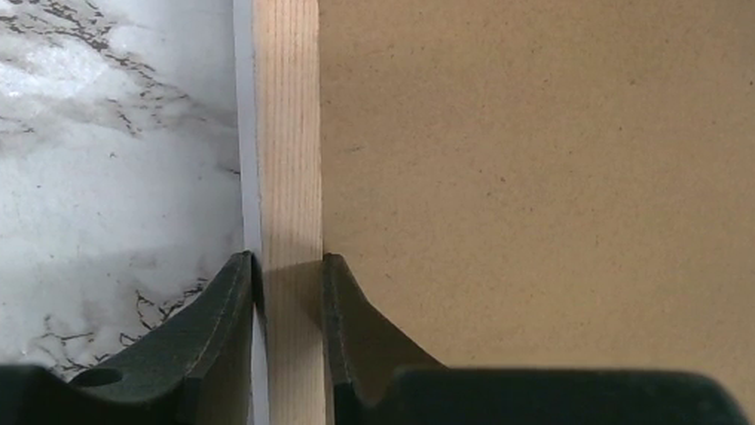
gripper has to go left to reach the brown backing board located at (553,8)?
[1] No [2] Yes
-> 1
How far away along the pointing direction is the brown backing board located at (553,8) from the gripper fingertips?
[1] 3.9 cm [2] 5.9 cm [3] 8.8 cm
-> 2
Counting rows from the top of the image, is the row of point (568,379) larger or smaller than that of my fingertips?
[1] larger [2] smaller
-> 1
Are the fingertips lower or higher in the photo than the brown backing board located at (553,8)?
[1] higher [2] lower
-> 2
